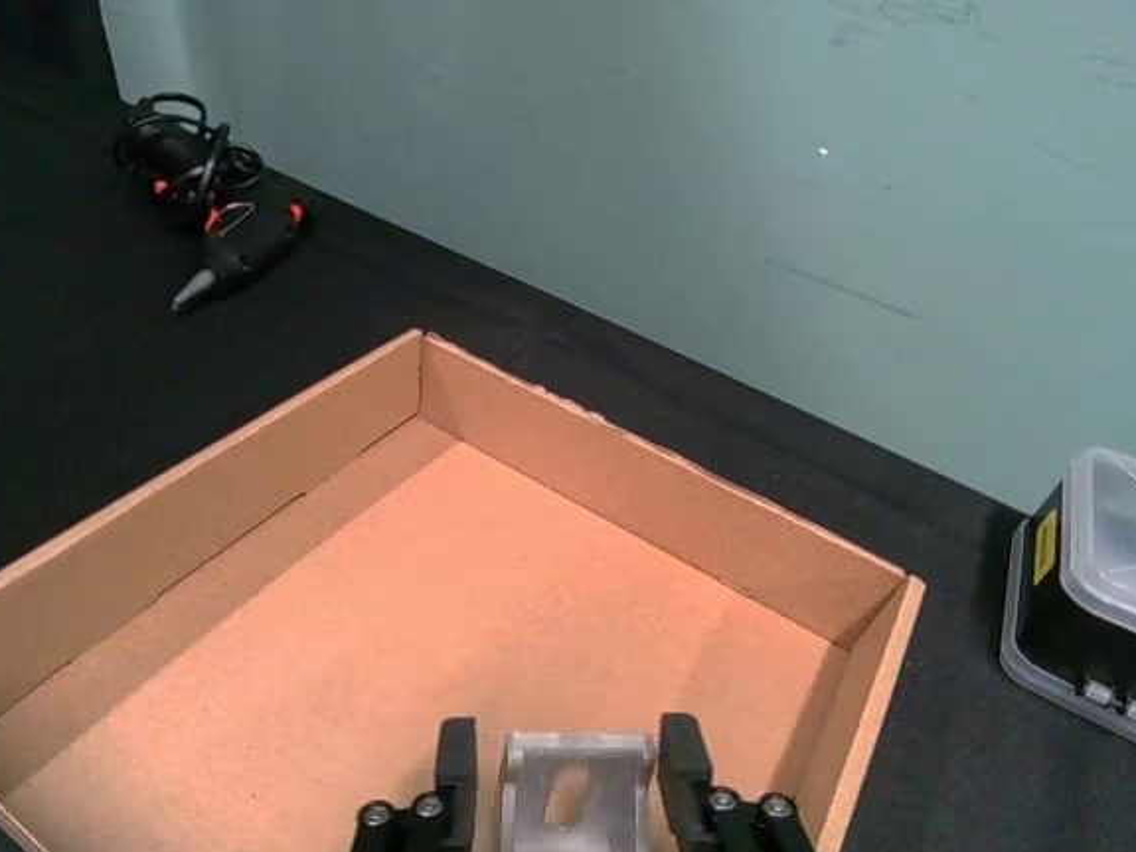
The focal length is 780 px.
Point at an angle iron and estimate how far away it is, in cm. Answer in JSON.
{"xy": [571, 833], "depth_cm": 19.4}
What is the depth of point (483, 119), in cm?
70.7
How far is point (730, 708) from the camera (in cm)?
23.9
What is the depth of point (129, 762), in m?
0.20
